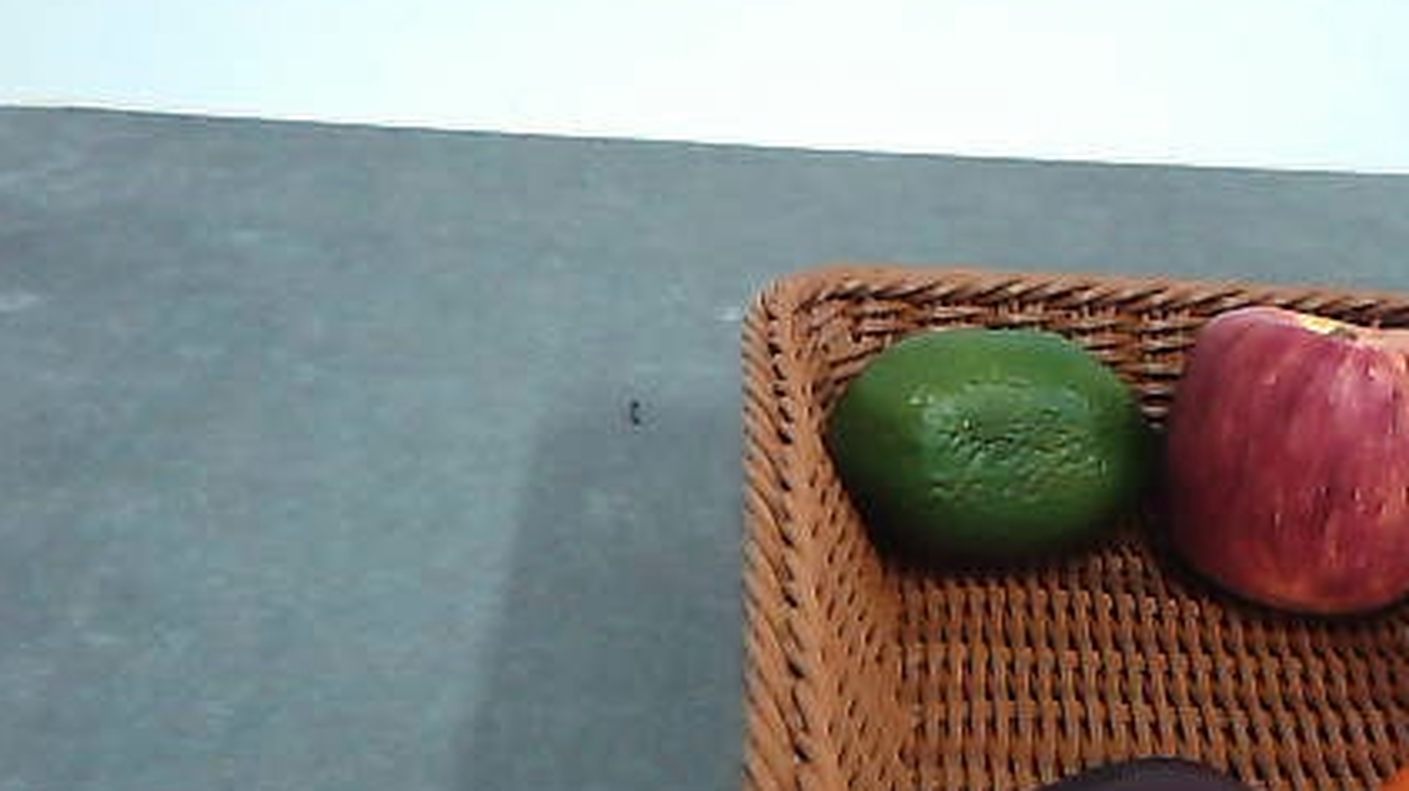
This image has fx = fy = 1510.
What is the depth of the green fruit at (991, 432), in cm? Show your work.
Real size ~ 5.8 cm
Edges: (991, 328), (991, 565)
Apparent size = 565 - 328 = 237 px
Distance from the camera = focal length * real size / apparent size = 1510 * 5.8 / 237 = 37.0 cm
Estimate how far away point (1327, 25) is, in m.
0.71
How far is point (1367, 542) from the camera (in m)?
0.34
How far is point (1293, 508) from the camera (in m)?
0.34
